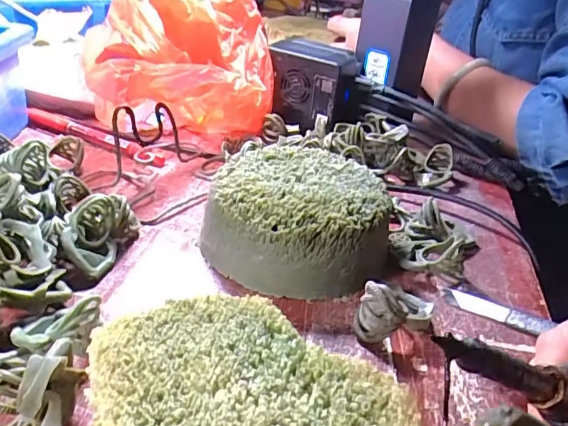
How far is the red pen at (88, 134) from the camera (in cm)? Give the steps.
Edges: (28, 114), (164, 161)
Real size across the view ≈ 11.5 cm
Size in pixels = √((164 − 28)² + (161 − 114)²) = 144 px
Focal length ≈ 490 px
Depth = focal length × real size ÷ size in pixels = 490 × 11.5 ÷ 144 = 39.1 cm
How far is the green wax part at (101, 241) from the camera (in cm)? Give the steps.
Edges: (125, 197), (69, 260)
Real size across the view ≈ 4.6 cm
Size in pixels = √((125 − 69)² + (260 − 197)²) = 84 px
Depth = focal length × real size ÷ size in pixels = 490 × 4.6 ÷ 84 = 26.8 cm
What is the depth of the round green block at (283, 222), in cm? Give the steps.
Edges: (202, 222), (389, 222)
Real size across the view ≈ 11.0 cm
Size in pixels = 389 − 202 = 187 px
Depth = focal length × real size ÷ size in pixels = 490 × 11.0 ÷ 187 = 28.8 cm
